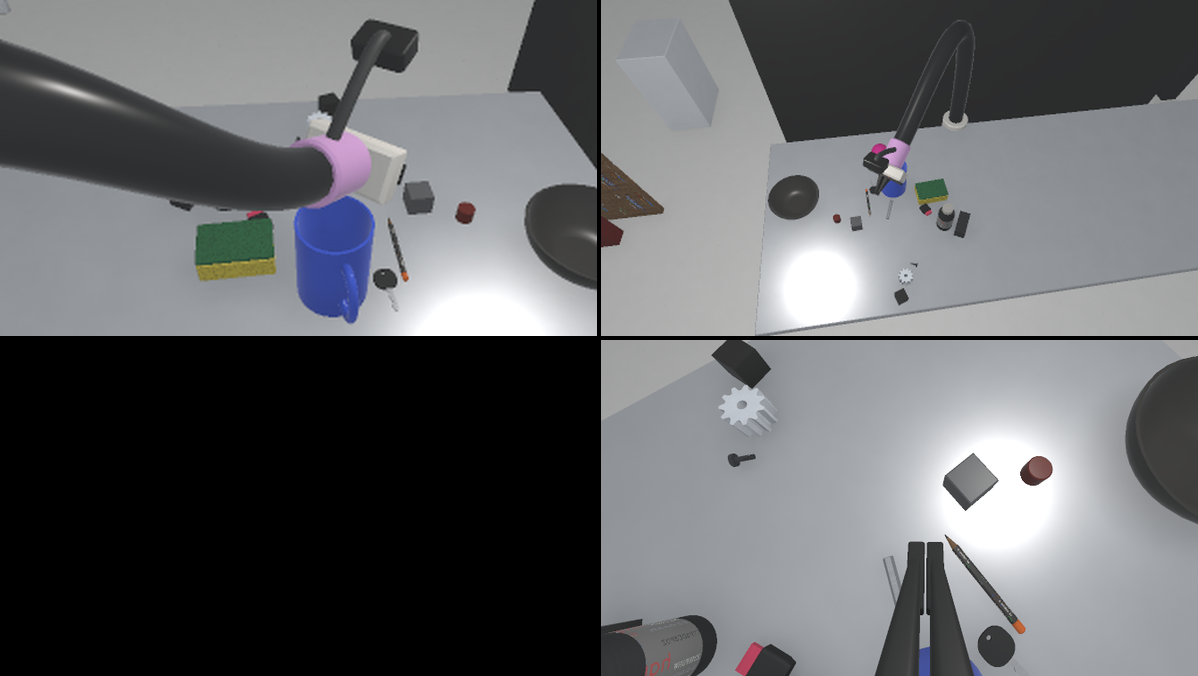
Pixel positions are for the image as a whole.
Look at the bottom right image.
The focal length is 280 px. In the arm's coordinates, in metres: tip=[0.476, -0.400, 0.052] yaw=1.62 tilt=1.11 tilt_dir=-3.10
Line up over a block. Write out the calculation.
Block: pixel (969, 481)
Going straight down, the gripper lands at: (925, 554)
Offset right in the image ≈ 0.035 m
Offset up in the image ≈ 0.056 m
Image right, in the arm's axes = (cos(yaw), sin(yaw)) = (cos(1.62), sin(1.62)) = (-0.049, 0.999)
Image up, in the arm's axes = (-sin(yaw), cos(yaw)) = (-0.999, -0.049)
Move = offset right · image right + offset up · image up = 0.035 · (-0.049, 0.999) + 0.056 · (-0.999, -0.049) = (-0.058, 0.032) m
Goal = tip + move = (0.476, -0.400) + (-0.058, 0.032) = (0.418, -0.368) m
Distance to move = √((-0.058)² + 0.032²) = 0.066 m
Lined up to begin with (within 0.02 m)? 0.066 ≥ 0.02, so no
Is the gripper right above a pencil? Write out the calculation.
Pencil: pixel (986, 587)
Going straight down, the gripper lands at: (925, 554)
Offset right in the image ≈ 0.050 m
Offset up in the image ≈ -0.025 m
Image right, in the arm's axes = (cos(yaw), sin(yaw)) = (cos(1.62), sin(1.62)) = (-0.049, 0.999)
Image up, in the arm's axes = (-sin(yaw), cos(yaw)) = (-0.999, -0.049)
Move = offset right · image right + offset up · image up = 0.050 · (-0.049, 0.999) + (-0.025) · (-0.999, -0.049) = (0.023, 0.051) m
Goal = tip + move = (0.476, -0.400) + (0.023, 0.051) = (0.499, -0.349) m
Distance to move = √(0.023² + 0.051²) = 0.056 m
Lined up (within 0.02 m)? 0.056 ≥ 0.02, so no
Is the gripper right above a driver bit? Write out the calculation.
Driver bit: pixel (892, 577)
Going straight down, the gripper lands at: (925, 554)
Offset right in the image ≈ -0.027 m
Offset up in the image ≈ -0.018 m
Image right, in the arm's axes = (cos(yaw), sin(yaw)) = (cos(1.62), sin(1.62)) = (-0.049, 0.999)
Image up, in the arm's axes = (-sin(yaw), cos(yaw)) = (-0.999, -0.049)
Move = offset right · image right + offset up · image up = -0.027 · (-0.049, 0.999) + (-0.018) · (-0.999, -0.049) = (0.019, -0.026) m
Goal = tip + move = (0.476, -0.400) + (0.019, -0.026) = (0.495, -0.426) m
Distance to move = √(0.019² + (-0.026)²) = 0.032 m
Lined up (within 0.02 m)? 0.032 ≥ 0.02, so no
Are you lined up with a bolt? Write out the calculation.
Bolt: pixel (737, 459)
Going straight down, the gripper lands at: (925, 554)
Offset right in the image ≈ -0.169 m
Offset up in the image ≈ 0.082 m
Image right, in the arm's axes = (cos(yaw), sin(yaw)) = (cos(1.62), sin(1.62)) = (-0.049, 0.999)
Image up, in the arm's axes = (-sin(yaw), cos(yaw)) = (-0.999, -0.049)
Move = offset right · image right + offset up · image up = -0.169 · (-0.049, 0.999) + 0.082 · (-0.999, -0.049) = (-0.074, -0.173) m
Goal = tip + move = (0.476, -0.400) + (-0.074, -0.173) = (0.402, -0.573) m
Distance to move = √((-0.074)² + (-0.173)²) = 0.188 m
Lined up (within 0.02 m)? 0.188 ≥ 0.02, so no
